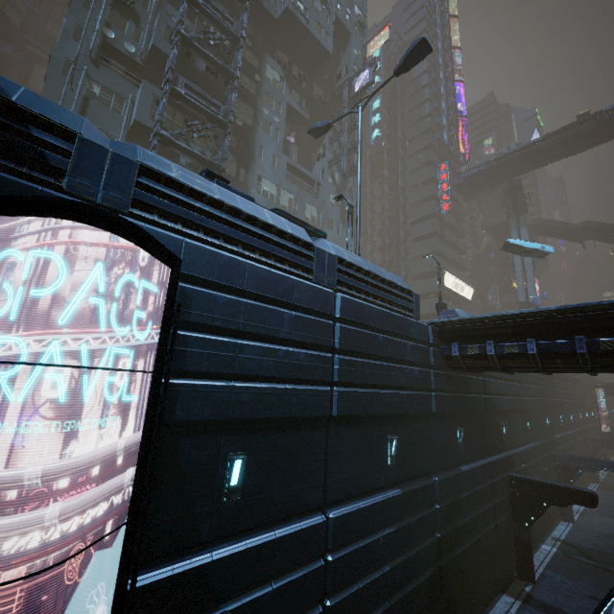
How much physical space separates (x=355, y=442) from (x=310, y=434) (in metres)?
1.93

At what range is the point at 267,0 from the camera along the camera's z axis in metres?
28.4

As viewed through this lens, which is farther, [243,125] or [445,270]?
[445,270]

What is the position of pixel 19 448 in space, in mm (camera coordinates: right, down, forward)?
(-4106, 2022, 4387)

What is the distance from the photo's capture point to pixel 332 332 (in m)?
8.91

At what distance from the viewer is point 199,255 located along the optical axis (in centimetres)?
644

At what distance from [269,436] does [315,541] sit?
2870mm

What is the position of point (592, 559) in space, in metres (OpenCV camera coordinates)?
(16.98, 15.04, 18.27)

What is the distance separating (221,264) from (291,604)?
7647 mm

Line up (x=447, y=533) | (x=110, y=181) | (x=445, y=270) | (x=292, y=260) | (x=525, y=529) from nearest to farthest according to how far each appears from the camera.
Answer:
1. (x=110, y=181)
2. (x=292, y=260)
3. (x=447, y=533)
4. (x=525, y=529)
5. (x=445, y=270)

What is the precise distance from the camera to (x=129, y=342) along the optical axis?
5.33m

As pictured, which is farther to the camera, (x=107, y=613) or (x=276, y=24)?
(x=276, y=24)

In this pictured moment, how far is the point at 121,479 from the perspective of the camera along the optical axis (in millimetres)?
5152

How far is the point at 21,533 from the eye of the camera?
4.28 metres

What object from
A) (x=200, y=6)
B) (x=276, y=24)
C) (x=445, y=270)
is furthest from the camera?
(x=445, y=270)

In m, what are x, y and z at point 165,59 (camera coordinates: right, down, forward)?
(-9.64, -16.90, 20.92)

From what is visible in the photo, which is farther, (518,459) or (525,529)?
(518,459)

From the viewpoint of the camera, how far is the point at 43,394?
4480 millimetres

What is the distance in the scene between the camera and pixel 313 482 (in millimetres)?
7926

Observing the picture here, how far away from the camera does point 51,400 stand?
14.9 ft

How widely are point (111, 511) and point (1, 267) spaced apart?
13.5 feet

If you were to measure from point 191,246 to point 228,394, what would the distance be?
3.20m

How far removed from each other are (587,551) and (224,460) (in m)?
26.2
